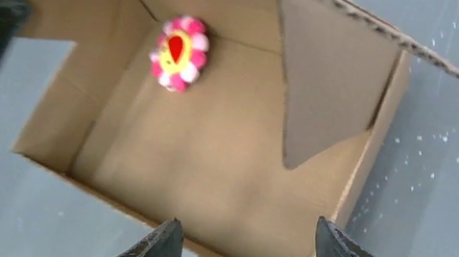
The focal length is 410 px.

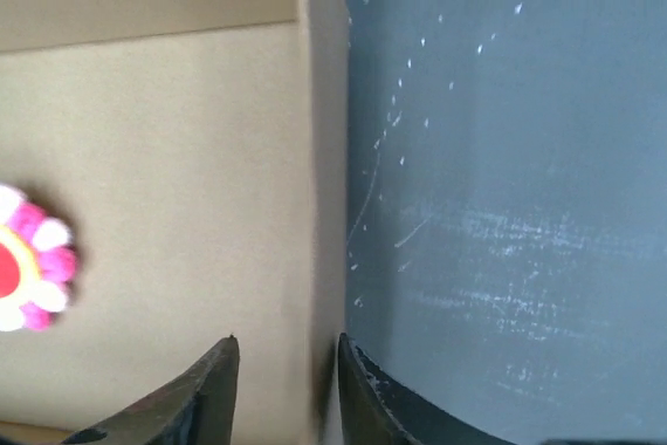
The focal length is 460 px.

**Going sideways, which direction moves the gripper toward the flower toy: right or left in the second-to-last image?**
Left.

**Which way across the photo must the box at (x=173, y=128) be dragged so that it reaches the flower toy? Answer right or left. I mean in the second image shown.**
Left.

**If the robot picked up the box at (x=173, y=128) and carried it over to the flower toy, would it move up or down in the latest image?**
Down.

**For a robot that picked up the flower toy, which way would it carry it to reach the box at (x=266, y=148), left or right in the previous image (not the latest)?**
Right.

